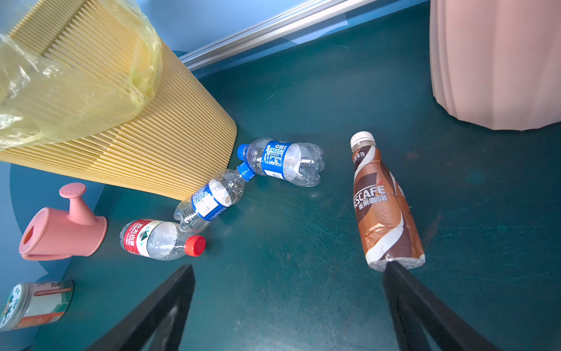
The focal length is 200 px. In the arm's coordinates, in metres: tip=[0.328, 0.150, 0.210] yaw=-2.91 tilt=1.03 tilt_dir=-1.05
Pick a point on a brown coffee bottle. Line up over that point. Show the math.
Brown coffee bottle: at (382, 206)
Going straight down, the gripper lands at: (346, 274)
Error right in the picture ≈ 0.056 m
Error up in the picture ≈ 0.060 m
Picture right, in the arm's axes = (cos(yaw), sin(yaw)) = (cos(-2.91), sin(-2.91)) = (-0.973, -0.230)
Picture up, in the arm's axes = (-sin(yaw), cos(yaw)) = (0.230, -0.973)
Move = error right × picture right + error up × picture up = 0.056 × (-0.973, -0.230) + 0.060 × (0.230, -0.973) = (-0.041, -0.071) m
Target = tip + move = (0.328, 0.150) + (-0.041, -0.071) = (0.287, 0.079) m
Distance to move = √((-0.041)² + (-0.071)²) = 0.082 m
Lined up before the move (within 0.02 m)? 0.082 ≥ 0.02, so no
